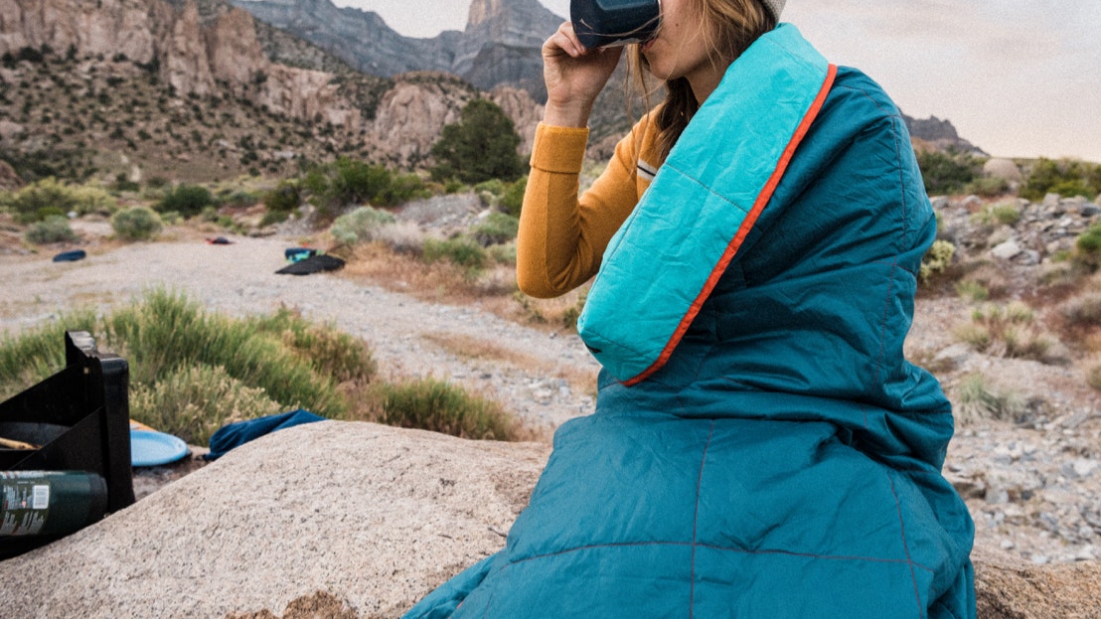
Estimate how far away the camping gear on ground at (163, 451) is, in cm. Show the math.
Edges: (130, 449), (188, 447)
True size ≈ 24.8 cm
Size in the image = sqrt((188 - 130)^2 + (449 - 447)^2) = 58 px
Focal length ≈ 650 px
Distance from the camera = focal length * true size / size in the image = 650 * 24.8 / 58 = 277.9 cm
